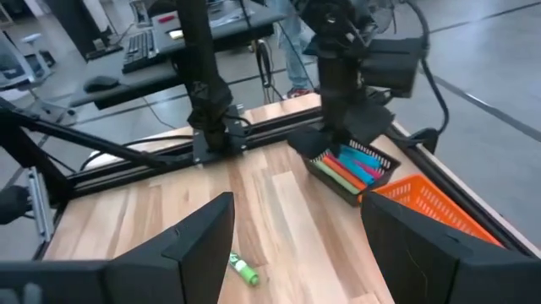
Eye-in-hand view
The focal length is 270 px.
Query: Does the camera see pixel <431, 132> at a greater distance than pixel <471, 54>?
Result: no
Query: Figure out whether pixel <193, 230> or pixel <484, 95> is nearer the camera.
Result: pixel <193, 230>
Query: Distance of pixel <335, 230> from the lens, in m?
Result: 0.45 meters
